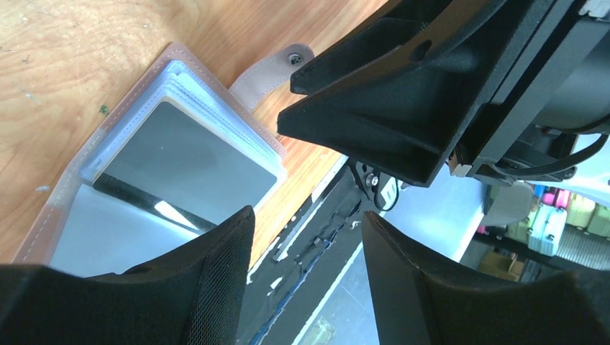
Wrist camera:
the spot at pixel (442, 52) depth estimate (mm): 103
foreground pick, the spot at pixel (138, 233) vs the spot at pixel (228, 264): spot at pixel (228, 264)
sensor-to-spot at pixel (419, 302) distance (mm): 73
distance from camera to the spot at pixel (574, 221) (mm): 3652
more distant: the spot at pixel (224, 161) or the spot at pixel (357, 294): spot at pixel (357, 294)
